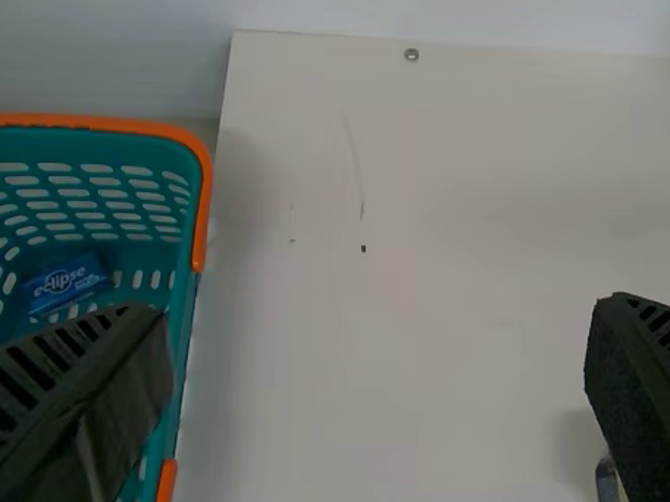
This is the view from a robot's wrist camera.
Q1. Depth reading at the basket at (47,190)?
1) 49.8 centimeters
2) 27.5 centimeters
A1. 1) 49.8 centimeters

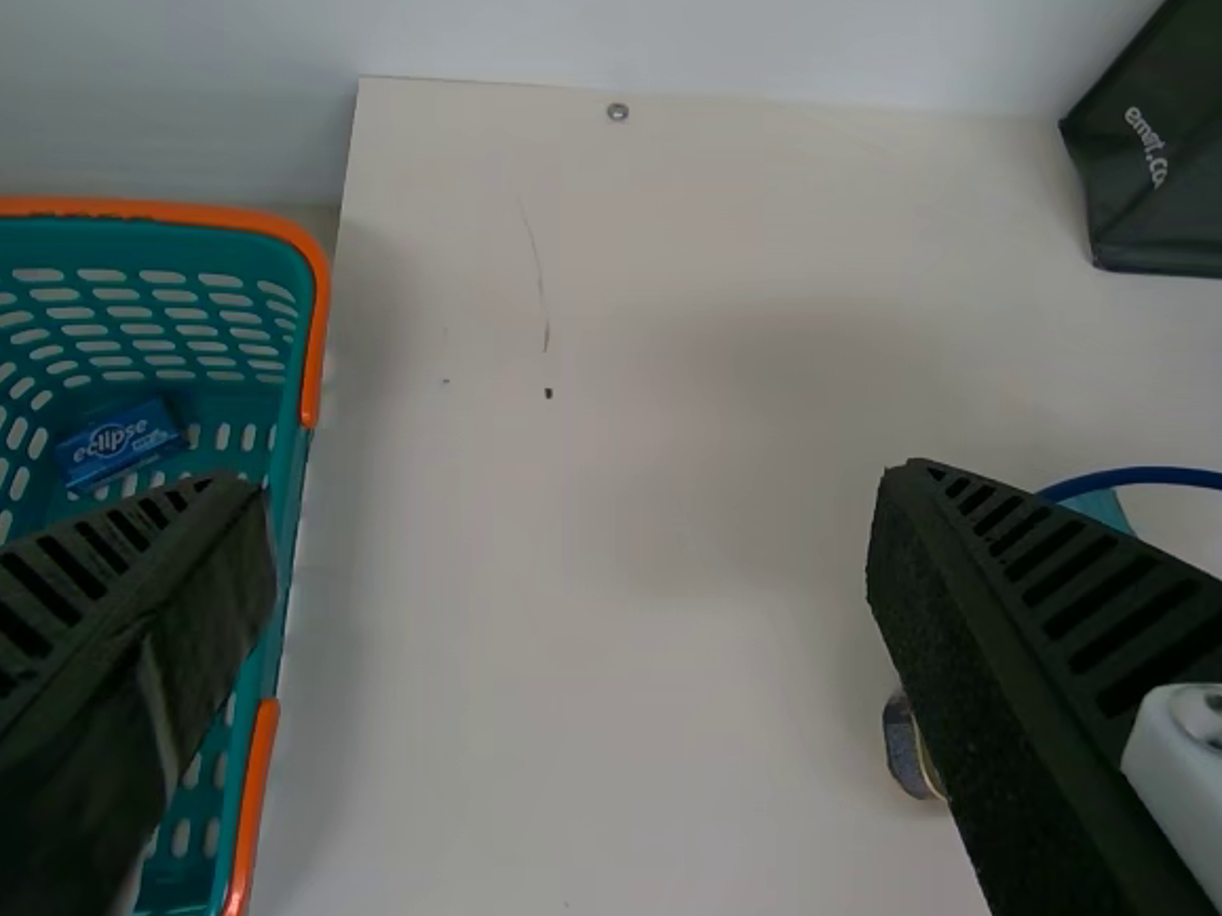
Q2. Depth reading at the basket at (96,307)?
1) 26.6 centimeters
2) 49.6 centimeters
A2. 2) 49.6 centimeters

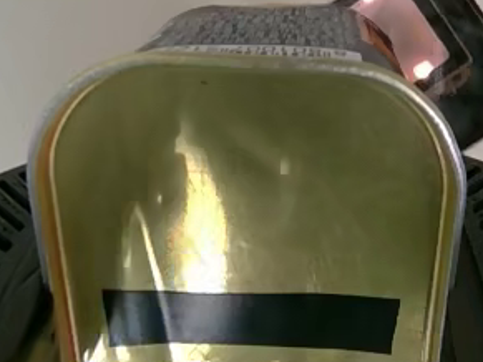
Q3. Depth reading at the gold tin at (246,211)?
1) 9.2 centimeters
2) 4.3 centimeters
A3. 1) 9.2 centimeters

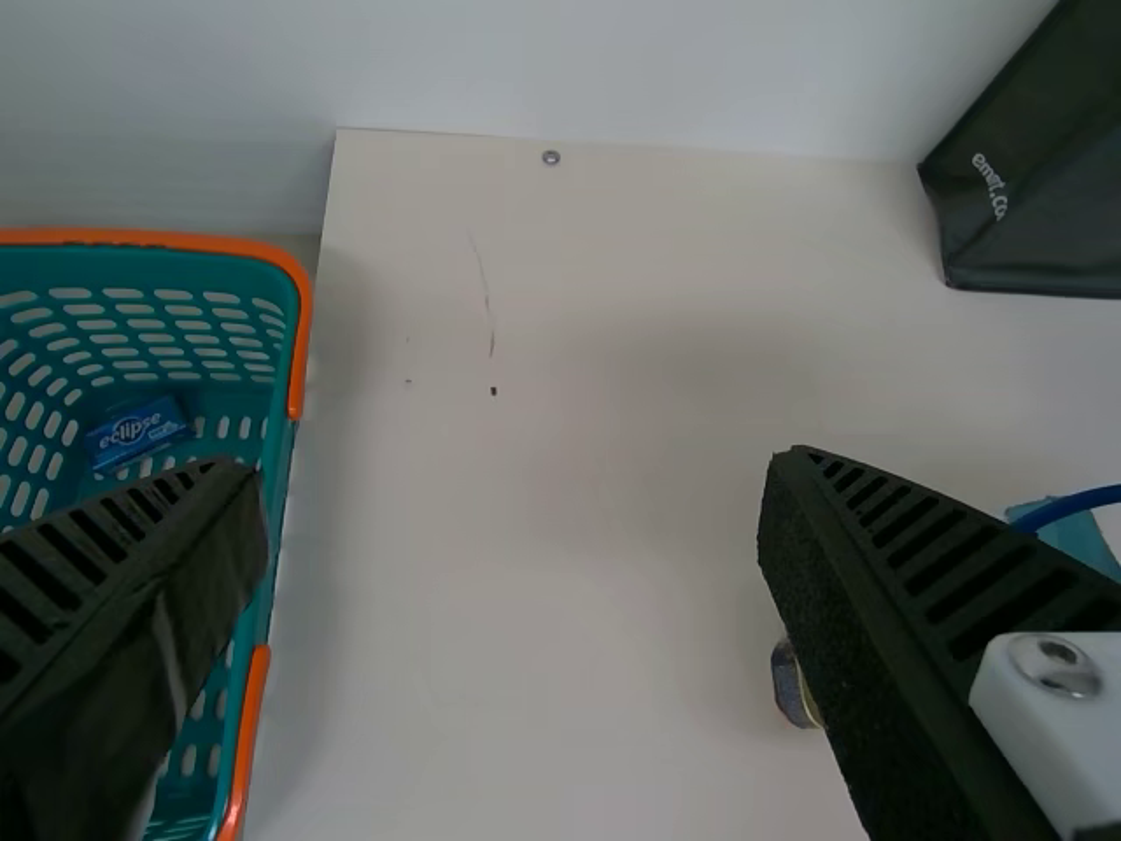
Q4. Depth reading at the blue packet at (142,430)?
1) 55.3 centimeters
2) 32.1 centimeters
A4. 1) 55.3 centimeters

